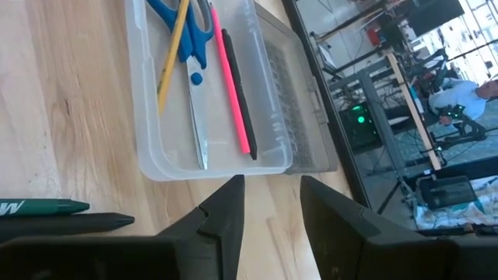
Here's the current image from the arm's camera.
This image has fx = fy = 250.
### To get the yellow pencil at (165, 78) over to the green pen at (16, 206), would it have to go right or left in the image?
left

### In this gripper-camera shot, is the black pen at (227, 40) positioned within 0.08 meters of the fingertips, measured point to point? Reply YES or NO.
NO.

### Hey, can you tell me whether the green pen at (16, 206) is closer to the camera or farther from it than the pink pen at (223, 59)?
closer

